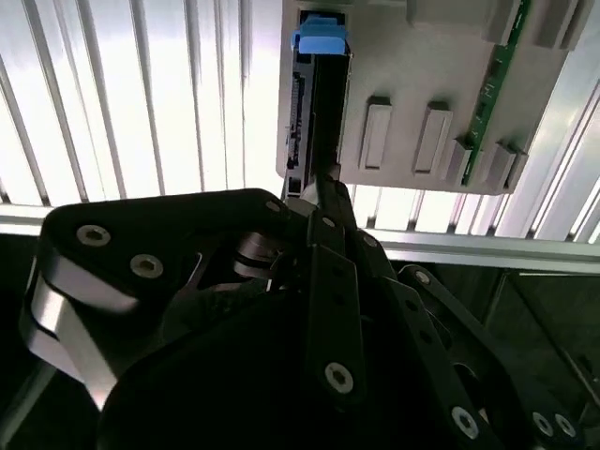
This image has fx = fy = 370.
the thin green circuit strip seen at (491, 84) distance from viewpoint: 26.8 centimetres
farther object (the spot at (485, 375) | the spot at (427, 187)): the spot at (427, 187)
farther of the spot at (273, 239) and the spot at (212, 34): the spot at (212, 34)
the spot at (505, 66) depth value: 25.2 centimetres
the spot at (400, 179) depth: 32.6 centimetres
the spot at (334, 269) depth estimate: 9.5 centimetres
